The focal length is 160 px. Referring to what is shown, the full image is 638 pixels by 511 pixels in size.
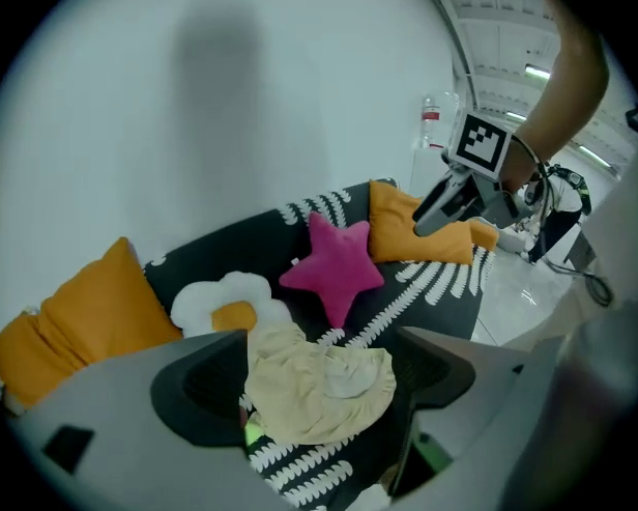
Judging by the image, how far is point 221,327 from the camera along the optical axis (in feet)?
1.231

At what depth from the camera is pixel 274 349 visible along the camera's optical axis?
355 millimetres

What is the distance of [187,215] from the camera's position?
0.344 meters

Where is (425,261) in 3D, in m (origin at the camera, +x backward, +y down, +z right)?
(-0.623, 0.029, 0.476)

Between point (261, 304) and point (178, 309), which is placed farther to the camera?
point (261, 304)

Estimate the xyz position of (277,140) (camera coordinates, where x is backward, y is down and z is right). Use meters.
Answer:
(-0.409, -0.354, -0.130)

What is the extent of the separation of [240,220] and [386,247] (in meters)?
0.554

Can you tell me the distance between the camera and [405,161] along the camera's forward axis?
0.921 m

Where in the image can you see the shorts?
[316,380]

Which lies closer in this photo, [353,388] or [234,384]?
[234,384]

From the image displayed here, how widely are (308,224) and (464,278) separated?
2.292ft

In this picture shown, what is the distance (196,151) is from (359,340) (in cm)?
66.7

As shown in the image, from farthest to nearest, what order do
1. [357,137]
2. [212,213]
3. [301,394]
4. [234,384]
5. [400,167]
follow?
[400,167], [357,137], [212,213], [301,394], [234,384]

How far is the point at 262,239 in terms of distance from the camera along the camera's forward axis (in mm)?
450

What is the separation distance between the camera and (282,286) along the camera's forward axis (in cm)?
48.0

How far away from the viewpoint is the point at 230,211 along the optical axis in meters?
0.419

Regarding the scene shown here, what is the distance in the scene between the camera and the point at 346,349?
0.360 metres

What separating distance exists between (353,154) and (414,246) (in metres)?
0.482
